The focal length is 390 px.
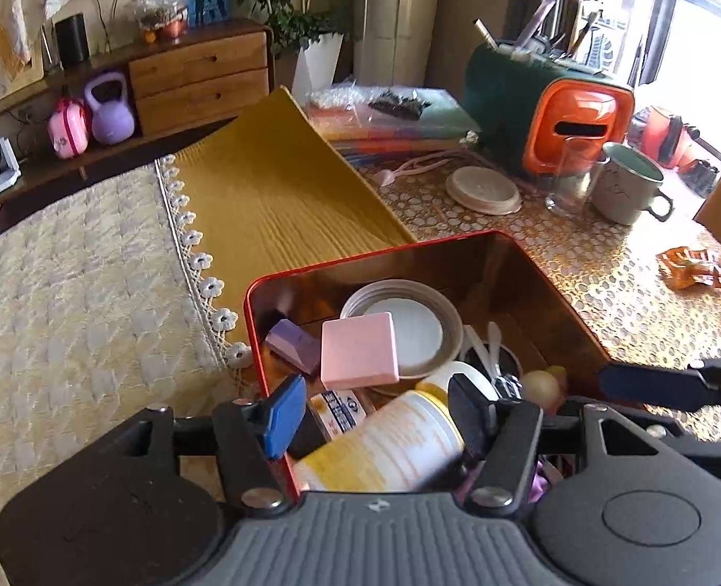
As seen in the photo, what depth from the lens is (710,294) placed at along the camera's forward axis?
0.32 meters

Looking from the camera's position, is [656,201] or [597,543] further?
[656,201]

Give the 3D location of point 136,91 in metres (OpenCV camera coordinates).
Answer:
(-0.784, -0.689, 1.064)

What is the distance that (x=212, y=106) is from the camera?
1248mm

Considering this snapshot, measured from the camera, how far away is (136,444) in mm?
74

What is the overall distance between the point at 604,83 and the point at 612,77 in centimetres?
3.3

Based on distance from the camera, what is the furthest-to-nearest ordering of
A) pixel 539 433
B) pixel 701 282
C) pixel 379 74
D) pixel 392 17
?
pixel 379 74, pixel 392 17, pixel 701 282, pixel 539 433

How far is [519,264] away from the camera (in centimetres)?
25.4

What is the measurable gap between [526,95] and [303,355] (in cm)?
34.1

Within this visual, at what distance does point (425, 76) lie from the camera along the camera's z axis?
152.3 centimetres

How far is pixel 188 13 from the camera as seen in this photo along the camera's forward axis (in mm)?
1167

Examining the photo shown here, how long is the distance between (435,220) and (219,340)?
227mm

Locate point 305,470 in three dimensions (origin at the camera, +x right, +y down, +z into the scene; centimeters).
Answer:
(-2.5, 7.8, 15.9)

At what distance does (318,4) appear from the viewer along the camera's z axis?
1279 mm

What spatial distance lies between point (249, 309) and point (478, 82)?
15.36 inches

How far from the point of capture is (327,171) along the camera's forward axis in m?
0.38

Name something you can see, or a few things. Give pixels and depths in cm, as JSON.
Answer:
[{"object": "flat eraser-like block", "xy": [360, 352], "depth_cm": 21.8}, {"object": "round white lid", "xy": [417, 325], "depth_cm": 24.3}, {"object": "red metal tin", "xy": [521, 297], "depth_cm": 25.9}, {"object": "purple wedge-shaped block", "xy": [293, 343], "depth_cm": 23.9}, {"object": "yellow-and-white plastic bottle", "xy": [386, 451], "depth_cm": 15.8}]

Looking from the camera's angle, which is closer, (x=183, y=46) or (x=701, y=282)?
(x=701, y=282)
